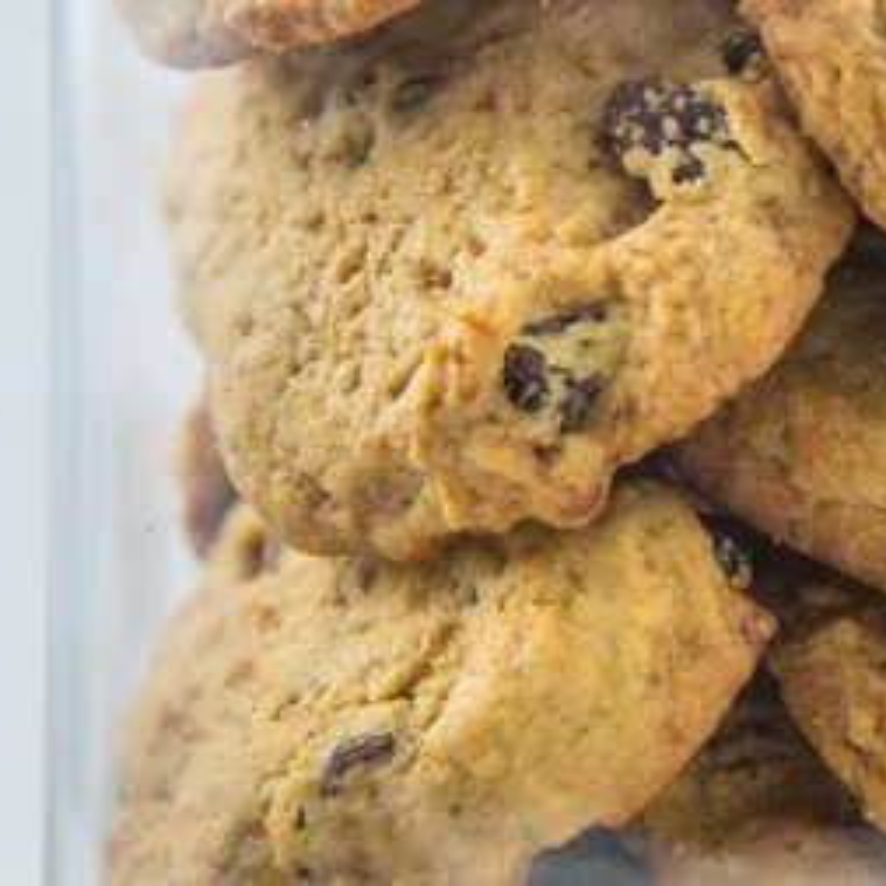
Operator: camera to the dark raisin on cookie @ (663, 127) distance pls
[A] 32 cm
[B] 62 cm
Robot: A
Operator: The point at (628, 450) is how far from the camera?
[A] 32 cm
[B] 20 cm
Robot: A
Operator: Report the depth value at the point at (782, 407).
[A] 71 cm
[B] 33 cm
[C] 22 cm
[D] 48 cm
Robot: B
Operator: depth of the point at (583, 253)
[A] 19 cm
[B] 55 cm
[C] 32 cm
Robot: C
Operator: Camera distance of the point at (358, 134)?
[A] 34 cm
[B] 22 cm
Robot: A
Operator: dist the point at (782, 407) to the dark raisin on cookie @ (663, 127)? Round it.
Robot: 3 cm
